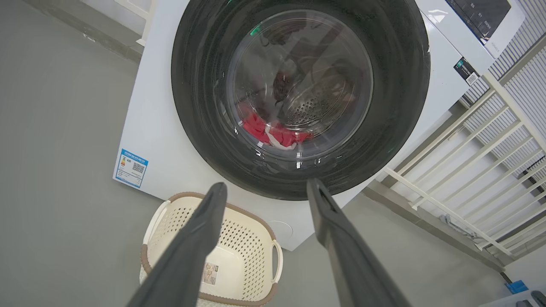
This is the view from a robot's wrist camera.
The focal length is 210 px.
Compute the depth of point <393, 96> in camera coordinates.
37.5 cm
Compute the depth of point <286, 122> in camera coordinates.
50.0 cm
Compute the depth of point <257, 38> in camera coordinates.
37.4 cm
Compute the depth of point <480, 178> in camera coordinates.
116.3 cm
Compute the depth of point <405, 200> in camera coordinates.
135.1 cm
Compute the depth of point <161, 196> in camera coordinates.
55.1 cm
